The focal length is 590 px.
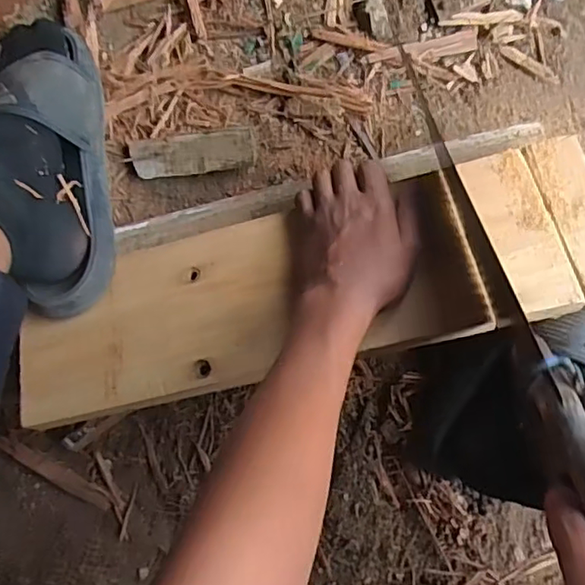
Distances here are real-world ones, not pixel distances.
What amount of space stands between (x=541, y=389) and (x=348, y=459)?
0.878ft

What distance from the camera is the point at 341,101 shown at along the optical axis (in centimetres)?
56.0

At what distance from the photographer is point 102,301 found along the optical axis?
483 millimetres

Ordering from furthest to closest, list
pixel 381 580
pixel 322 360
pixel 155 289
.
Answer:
pixel 381 580, pixel 155 289, pixel 322 360

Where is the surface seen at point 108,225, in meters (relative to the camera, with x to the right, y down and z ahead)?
(-0.156, -0.057, 0.499)

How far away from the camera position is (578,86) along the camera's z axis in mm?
546

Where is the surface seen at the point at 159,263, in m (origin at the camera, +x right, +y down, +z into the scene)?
(-0.110, -0.024, 0.490)

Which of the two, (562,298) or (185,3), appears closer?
(562,298)

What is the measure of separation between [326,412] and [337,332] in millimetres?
58

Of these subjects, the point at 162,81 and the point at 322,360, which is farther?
the point at 162,81

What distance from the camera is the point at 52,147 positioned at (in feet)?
1.551

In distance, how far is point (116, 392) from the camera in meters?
0.460

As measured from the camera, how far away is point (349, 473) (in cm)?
53.8

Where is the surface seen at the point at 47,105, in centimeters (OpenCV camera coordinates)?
(-19.9, -15.2, 47.9)

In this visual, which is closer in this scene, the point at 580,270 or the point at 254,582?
the point at 254,582

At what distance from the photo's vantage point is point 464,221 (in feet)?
1.424

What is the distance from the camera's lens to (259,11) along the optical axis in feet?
1.937

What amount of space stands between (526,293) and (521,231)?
1.88 inches

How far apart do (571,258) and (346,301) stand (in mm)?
165

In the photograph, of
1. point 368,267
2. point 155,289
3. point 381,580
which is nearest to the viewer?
point 368,267

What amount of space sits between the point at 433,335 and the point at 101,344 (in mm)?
259

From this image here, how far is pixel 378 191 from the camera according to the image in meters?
0.435

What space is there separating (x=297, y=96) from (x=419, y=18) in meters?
0.141
